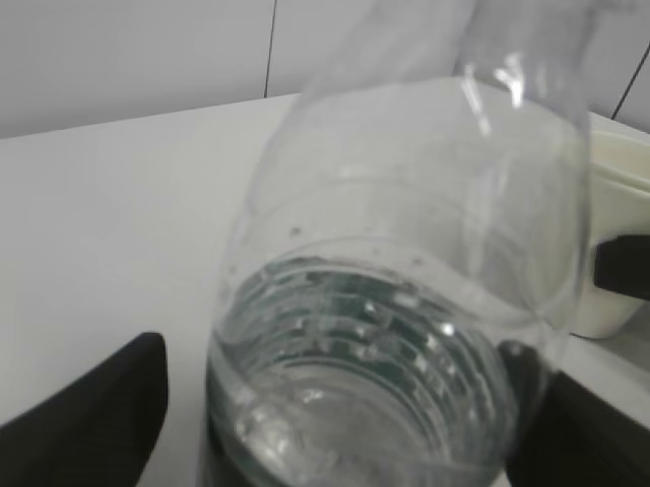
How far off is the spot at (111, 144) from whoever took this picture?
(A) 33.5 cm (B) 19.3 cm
(A) 33.5 cm
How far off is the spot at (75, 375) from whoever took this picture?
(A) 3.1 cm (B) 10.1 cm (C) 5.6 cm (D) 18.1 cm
(D) 18.1 cm
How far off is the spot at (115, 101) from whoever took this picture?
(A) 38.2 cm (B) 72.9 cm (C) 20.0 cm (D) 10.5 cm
(A) 38.2 cm
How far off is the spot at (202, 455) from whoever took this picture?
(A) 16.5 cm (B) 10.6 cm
(A) 16.5 cm
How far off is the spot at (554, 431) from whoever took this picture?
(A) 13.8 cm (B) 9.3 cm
(B) 9.3 cm
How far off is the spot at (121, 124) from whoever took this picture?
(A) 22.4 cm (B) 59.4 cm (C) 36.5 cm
(C) 36.5 cm
